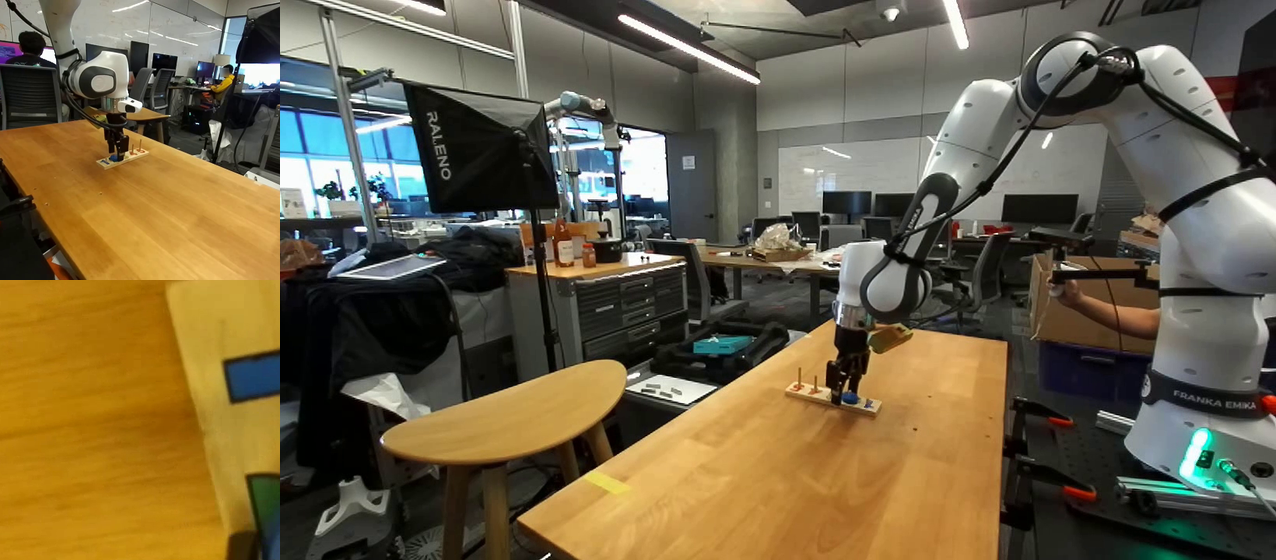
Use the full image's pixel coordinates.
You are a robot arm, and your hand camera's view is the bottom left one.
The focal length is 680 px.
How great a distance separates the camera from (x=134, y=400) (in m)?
0.16

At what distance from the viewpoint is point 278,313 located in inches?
5.67

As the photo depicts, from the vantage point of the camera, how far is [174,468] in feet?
0.53

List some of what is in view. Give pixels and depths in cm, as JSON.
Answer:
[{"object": "numbered wooden stand", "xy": [255, 427], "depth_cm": 15.3}]

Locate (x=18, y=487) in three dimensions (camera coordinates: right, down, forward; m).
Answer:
(-0.028, 0.016, 0.168)

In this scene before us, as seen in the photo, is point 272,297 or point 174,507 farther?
point 174,507

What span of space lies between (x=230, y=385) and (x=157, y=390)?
0.67 inches

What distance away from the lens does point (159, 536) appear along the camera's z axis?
0.17 meters

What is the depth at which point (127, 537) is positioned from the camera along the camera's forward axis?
6.66 inches

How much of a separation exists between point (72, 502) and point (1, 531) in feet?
0.06

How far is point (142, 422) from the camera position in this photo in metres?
0.16

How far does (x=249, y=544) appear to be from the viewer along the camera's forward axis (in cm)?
14.9

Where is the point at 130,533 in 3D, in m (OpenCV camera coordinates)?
(-0.002, 0.028, 0.169)

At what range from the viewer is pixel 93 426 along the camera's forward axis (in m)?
0.16

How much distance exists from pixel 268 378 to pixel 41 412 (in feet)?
0.17

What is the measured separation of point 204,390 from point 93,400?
0.03 metres
